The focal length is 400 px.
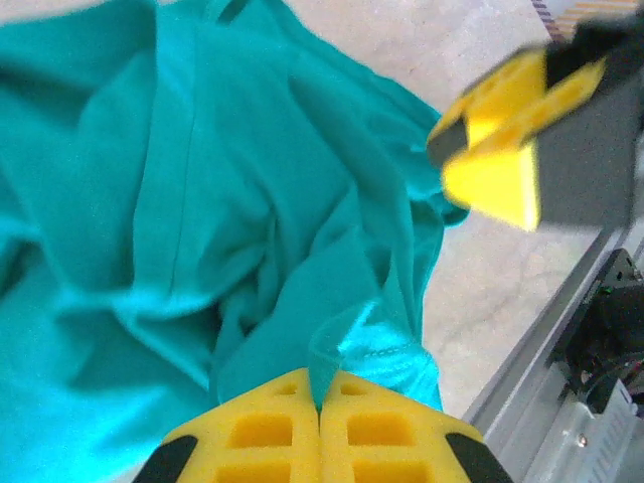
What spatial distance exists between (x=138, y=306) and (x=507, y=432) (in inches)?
11.27

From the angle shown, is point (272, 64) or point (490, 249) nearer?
point (272, 64)

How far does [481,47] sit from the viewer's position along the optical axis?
1.383 ft

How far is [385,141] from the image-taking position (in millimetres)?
280

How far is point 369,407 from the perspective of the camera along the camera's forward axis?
0.072 meters

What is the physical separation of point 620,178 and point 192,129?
0.158 metres

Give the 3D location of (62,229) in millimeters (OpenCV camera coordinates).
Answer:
(-77, -4, 118)

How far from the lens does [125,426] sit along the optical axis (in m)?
0.144

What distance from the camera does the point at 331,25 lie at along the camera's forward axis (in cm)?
31.3

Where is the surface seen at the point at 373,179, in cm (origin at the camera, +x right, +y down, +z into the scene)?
(3.1, -3.4, 21.2)

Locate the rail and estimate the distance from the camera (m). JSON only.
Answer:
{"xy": [543, 373], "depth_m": 0.331}

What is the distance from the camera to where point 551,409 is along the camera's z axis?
32.4 centimetres

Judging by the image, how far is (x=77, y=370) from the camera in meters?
0.131

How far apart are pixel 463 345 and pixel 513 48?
0.365 metres

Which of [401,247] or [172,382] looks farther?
[401,247]

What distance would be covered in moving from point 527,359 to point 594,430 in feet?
0.317

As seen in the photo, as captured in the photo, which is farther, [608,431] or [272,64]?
[608,431]

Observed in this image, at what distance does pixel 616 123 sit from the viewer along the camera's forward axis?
0.127m
